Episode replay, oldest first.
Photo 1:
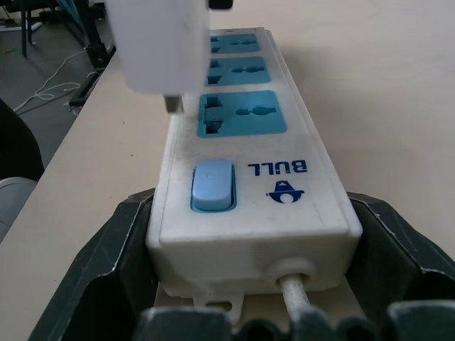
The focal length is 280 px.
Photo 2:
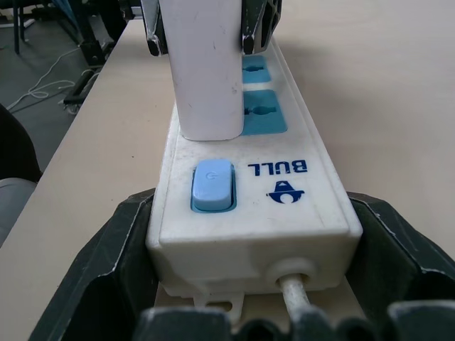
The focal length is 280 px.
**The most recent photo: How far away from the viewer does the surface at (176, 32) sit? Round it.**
3 in

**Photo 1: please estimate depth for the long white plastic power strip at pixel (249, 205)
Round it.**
3 in

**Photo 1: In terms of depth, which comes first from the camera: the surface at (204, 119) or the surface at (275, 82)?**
the surface at (204, 119)

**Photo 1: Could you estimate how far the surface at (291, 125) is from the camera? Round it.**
4 in

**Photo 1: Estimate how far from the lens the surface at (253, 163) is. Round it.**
3 in

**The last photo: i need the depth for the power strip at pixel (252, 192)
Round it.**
3 in

